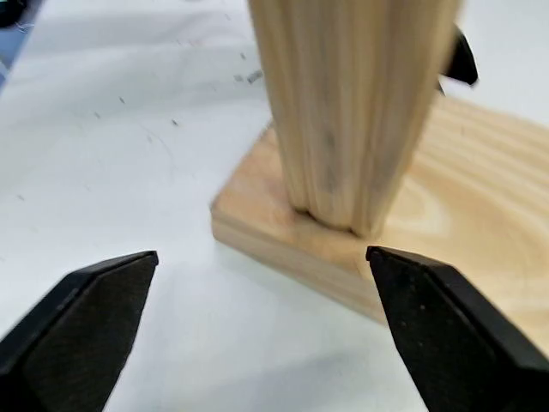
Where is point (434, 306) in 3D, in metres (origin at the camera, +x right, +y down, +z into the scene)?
(0.040, 0.019, 0.064)

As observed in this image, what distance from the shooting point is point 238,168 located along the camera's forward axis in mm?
138

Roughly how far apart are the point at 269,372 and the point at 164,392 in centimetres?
4.3

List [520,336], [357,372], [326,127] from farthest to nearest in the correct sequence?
[357,372] → [326,127] → [520,336]

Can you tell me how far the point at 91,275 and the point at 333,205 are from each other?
8.5 centimetres

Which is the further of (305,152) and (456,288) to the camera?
(305,152)

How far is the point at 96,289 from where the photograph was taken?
0.220 ft

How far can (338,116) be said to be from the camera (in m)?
0.07

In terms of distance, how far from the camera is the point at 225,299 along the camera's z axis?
12.5 cm

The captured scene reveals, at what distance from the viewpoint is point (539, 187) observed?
0.13 metres

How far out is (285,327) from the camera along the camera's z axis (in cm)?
11.9

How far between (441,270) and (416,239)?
49 mm

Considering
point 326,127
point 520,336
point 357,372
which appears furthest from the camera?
point 357,372

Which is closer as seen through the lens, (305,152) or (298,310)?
(305,152)

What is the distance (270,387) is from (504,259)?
115mm

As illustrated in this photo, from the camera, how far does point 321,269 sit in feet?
0.39

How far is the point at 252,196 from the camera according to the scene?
13.0 centimetres

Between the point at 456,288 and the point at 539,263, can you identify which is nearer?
the point at 456,288

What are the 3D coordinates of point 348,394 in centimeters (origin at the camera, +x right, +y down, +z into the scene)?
(3.2, 6.7, 10.5)

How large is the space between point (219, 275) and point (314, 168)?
0.07 meters

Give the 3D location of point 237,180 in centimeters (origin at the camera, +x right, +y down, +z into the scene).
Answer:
(-1.7, -2.5, 13.4)

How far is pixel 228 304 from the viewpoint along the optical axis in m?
0.12

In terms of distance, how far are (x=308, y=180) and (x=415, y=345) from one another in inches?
2.50
